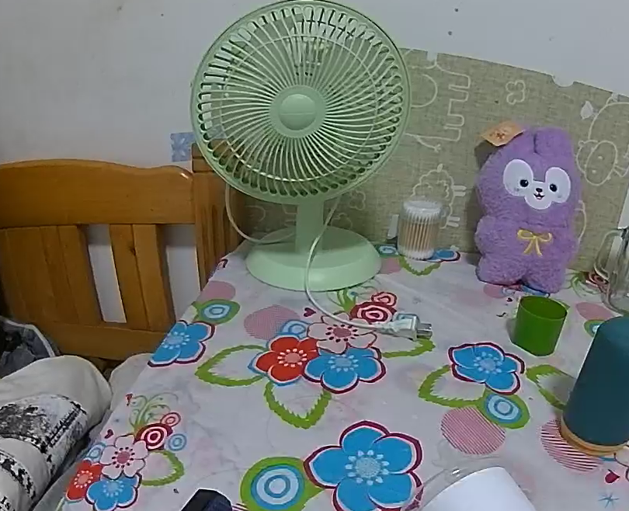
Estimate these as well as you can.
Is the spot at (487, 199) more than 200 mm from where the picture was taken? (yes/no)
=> Yes.
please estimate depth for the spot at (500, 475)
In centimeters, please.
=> 22.5 cm.
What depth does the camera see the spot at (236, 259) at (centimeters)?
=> 63.9 cm.
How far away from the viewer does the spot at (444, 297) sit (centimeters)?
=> 55.4 cm.
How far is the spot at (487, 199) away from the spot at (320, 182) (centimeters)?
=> 23.7 cm.
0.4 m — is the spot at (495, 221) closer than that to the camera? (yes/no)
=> No.
